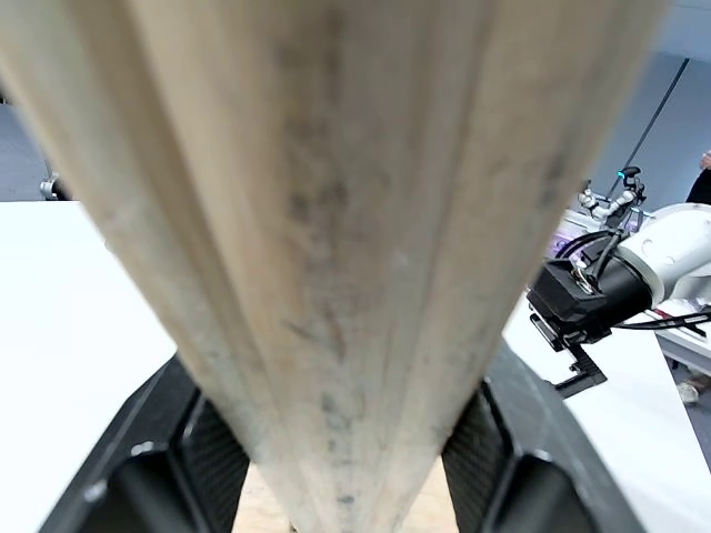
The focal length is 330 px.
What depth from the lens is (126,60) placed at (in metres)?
0.030

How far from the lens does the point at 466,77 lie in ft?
0.100

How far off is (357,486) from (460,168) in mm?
66

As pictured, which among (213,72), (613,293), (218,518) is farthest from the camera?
(613,293)

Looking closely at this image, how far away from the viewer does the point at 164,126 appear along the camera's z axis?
0.033 metres

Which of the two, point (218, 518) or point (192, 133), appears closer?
point (192, 133)

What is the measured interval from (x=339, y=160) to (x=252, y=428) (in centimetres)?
5.2

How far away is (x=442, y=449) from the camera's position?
71 mm

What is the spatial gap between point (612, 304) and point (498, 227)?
26.9 cm

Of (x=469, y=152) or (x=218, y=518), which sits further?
(x=218, y=518)

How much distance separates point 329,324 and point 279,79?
2.9 cm

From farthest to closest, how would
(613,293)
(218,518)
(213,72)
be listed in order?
1. (613,293)
2. (218,518)
3. (213,72)

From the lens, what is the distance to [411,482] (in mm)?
74

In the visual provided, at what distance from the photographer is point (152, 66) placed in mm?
30

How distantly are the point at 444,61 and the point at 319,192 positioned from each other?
1.6 cm

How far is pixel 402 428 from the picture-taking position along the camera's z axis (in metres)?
0.060

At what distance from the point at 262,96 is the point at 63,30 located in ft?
0.059

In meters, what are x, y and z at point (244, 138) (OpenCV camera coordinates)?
(-0.011, -0.014, 0.033)

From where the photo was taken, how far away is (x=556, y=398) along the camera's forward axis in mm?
60

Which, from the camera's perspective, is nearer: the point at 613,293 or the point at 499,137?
the point at 499,137

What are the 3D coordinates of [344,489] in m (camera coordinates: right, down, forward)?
(-0.002, 0.043, 0.071)

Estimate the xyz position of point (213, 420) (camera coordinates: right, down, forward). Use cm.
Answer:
(-2.6, 2.4, 6.1)

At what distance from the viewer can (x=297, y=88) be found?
0.099 feet
